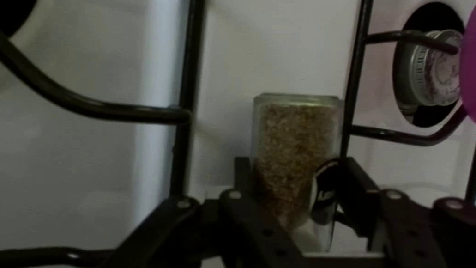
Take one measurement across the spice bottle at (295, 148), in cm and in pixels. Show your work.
Real span ≈ 5.9 cm
Endpoints: (291, 231), (298, 94)
Span in the image = √((298 − 291)² + (231 − 94)²) = 137 px
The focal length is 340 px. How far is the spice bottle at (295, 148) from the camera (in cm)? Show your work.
Depth = focal length × real span ÷ span in the image = 340 × 5.9 ÷ 137 = 14.6 cm
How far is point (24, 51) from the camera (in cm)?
15.0
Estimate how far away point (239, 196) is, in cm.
12.5
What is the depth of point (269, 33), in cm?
17.8
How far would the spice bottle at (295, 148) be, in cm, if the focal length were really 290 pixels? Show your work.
Depth = focal length × real span ÷ span in the image = 290 × 5.9 ÷ 137 = 12.5 cm
